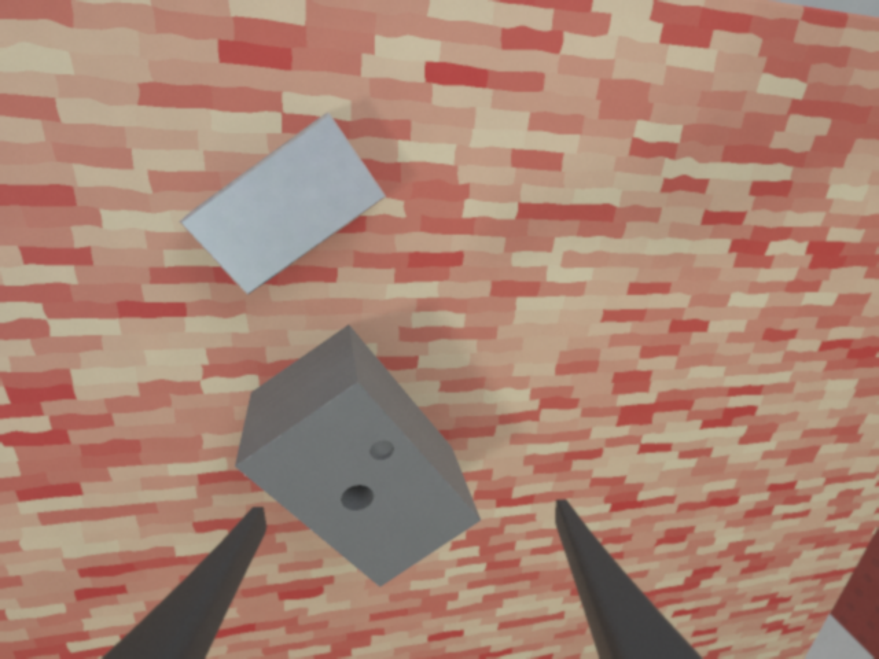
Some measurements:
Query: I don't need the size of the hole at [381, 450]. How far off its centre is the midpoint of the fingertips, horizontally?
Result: 3.9 cm.
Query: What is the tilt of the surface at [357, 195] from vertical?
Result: 90 degrees.
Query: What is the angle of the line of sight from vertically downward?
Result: 28 degrees.
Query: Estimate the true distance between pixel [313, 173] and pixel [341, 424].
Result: 10.0 cm.
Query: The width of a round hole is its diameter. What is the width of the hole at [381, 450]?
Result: 1.0 cm.
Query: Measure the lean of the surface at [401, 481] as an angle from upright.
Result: 90 degrees.
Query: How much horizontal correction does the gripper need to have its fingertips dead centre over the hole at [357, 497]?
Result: 6.4 cm.
